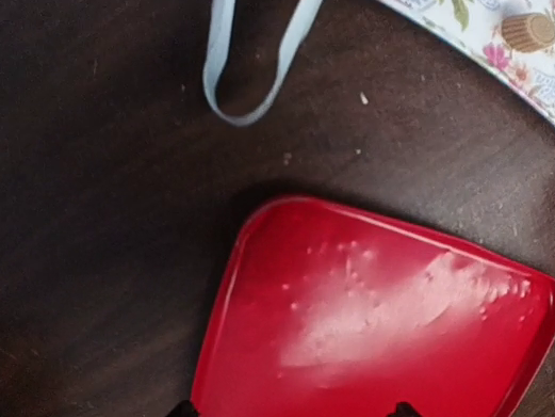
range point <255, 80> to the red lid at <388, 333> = 12.6cm
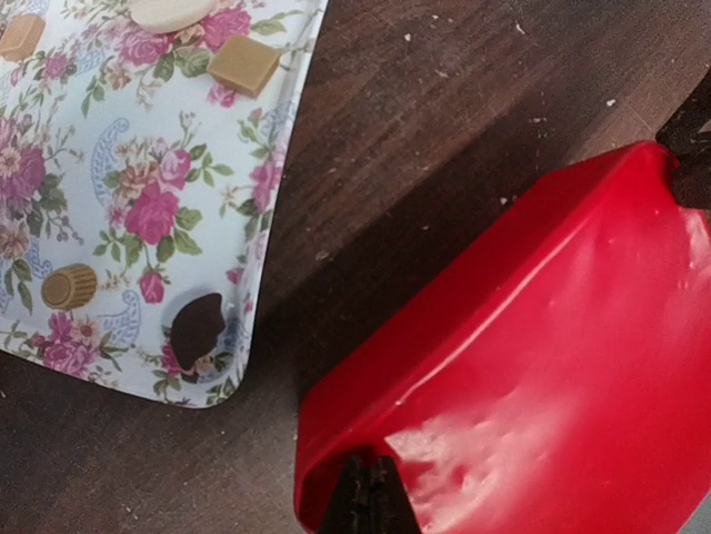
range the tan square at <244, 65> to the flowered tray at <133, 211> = 7.6cm
